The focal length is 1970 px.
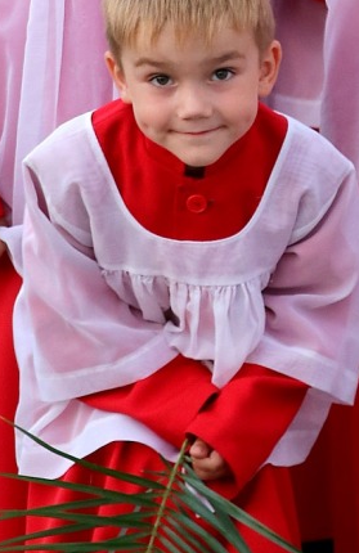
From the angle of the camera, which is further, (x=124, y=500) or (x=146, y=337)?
(x=146, y=337)

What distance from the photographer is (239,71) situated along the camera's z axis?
330 centimetres

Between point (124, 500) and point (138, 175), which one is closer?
point (124, 500)

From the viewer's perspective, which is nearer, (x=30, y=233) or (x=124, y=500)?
(x=124, y=500)

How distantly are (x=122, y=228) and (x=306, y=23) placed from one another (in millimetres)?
1286

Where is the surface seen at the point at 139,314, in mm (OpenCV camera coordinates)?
(-72, 69, 3553)

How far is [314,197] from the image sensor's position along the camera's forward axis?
3.45 m

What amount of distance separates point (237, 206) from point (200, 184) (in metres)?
0.08

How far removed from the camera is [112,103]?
141 inches

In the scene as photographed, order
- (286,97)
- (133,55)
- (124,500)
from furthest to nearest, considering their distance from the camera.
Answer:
(286,97), (133,55), (124,500)

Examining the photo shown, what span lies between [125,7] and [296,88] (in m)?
1.28

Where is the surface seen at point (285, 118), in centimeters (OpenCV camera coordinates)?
(19, -28, 352)

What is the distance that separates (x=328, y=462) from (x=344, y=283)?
109 centimetres

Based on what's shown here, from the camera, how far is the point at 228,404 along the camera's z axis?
11.0 feet

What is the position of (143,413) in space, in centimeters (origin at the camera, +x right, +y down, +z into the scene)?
(-6, 24, 340)

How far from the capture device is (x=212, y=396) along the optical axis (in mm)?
3402

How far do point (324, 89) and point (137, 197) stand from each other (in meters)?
0.77

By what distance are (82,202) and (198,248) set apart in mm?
227

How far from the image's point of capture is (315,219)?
3.46 meters

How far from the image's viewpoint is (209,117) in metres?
3.28

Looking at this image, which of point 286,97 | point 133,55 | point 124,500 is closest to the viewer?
point 124,500

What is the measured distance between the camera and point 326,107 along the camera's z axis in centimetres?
407

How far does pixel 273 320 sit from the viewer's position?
11.4 ft
